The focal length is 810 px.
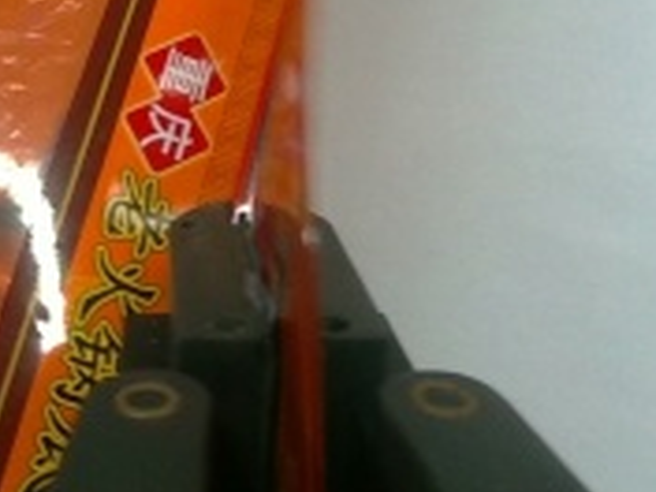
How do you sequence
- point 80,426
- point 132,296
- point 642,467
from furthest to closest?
point 642,467 → point 132,296 → point 80,426

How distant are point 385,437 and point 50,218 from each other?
0.212ft

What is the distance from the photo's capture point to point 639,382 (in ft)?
0.389

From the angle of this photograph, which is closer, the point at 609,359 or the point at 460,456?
the point at 460,456

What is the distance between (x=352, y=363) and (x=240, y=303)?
1.3 centimetres

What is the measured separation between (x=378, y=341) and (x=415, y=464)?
0.017 m

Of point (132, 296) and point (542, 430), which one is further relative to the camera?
point (542, 430)

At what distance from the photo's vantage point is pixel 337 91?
13.7 centimetres

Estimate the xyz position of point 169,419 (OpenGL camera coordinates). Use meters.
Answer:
(-0.014, -0.015, -0.068)

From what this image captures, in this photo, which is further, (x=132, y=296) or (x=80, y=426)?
(x=132, y=296)

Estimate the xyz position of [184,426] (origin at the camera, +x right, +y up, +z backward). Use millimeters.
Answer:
(-12, -15, -67)

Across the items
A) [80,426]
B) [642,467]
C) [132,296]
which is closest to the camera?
[80,426]

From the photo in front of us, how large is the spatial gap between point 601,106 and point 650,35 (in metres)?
0.014

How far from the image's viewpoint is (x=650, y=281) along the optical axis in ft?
0.404

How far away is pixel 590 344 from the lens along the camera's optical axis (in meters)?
0.121

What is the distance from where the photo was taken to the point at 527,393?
0.392 feet

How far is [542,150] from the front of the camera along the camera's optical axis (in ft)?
0.430

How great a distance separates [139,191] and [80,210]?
21 mm

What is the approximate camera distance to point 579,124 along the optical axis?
0.433ft

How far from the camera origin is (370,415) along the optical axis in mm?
74

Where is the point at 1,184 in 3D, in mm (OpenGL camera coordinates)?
(-48, 9, -114)

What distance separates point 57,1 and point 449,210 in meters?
0.066

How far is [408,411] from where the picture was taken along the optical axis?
2.83 inches
